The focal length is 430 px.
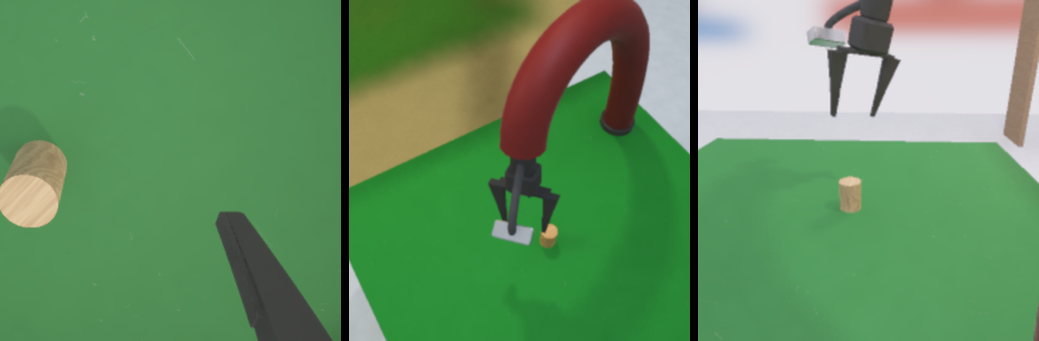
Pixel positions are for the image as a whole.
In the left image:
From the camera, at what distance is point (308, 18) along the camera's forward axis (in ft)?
0.809

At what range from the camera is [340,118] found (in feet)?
0.918

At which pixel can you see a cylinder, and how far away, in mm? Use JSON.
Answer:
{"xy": [33, 185], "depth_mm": 222}

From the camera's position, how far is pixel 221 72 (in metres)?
0.256

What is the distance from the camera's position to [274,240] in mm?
319

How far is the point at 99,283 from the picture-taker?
319 millimetres

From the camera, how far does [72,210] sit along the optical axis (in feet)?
0.941

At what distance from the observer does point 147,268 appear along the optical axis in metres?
0.317
